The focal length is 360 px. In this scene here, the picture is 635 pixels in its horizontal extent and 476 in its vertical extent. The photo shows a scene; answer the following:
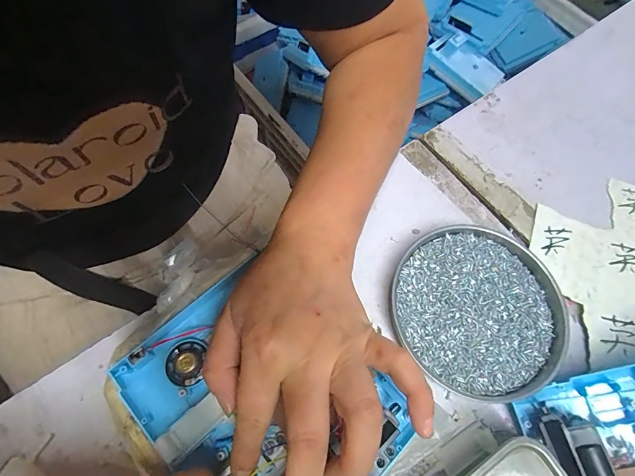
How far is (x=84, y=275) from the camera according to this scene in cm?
32.7

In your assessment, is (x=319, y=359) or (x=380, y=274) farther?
(x=380, y=274)

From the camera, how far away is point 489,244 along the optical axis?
12.16 inches

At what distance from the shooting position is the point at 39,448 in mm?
248

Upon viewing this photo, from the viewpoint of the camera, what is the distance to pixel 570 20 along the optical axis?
34.20 inches

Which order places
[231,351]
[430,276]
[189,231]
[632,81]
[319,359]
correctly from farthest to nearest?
[632,81], [189,231], [430,276], [231,351], [319,359]

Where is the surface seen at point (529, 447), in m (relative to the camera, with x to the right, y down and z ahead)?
(0.135, 0.134, 0.224)

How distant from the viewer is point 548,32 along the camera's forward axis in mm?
785

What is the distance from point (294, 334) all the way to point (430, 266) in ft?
0.53

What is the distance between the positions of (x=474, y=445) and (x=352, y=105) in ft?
0.88

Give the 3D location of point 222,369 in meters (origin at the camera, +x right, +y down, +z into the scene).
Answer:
(-0.054, 0.075, 0.205)

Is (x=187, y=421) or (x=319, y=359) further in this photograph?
(x=187, y=421)

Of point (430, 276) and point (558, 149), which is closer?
point (430, 276)

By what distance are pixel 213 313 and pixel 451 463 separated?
7.98 inches

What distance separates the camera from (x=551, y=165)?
1.185ft

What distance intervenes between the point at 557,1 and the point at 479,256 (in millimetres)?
965

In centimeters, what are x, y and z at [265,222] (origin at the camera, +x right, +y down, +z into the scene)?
(-6.2, -1.9, 42.8)

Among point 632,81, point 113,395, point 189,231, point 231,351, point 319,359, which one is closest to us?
point 319,359

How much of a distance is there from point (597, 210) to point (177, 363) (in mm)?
394

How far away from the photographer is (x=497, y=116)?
1.259 feet

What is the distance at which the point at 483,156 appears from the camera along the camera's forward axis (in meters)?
0.36

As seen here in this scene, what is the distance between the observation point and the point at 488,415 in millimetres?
270

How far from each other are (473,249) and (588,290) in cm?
10.7
